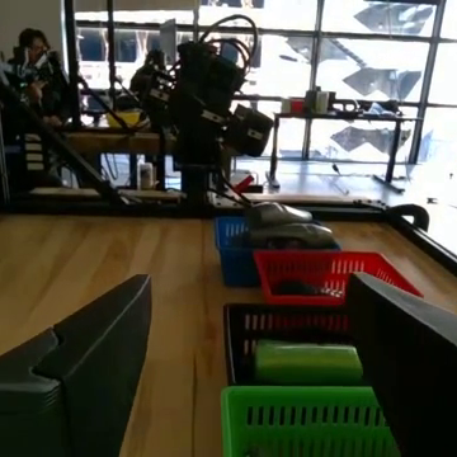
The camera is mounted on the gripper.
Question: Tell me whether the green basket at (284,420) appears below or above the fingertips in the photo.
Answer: In the photo, the green basket at (284,420) is below the fingertips.

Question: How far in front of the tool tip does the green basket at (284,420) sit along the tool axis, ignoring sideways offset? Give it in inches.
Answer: 5 inches from the fingertips.

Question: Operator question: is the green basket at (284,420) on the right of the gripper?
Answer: yes

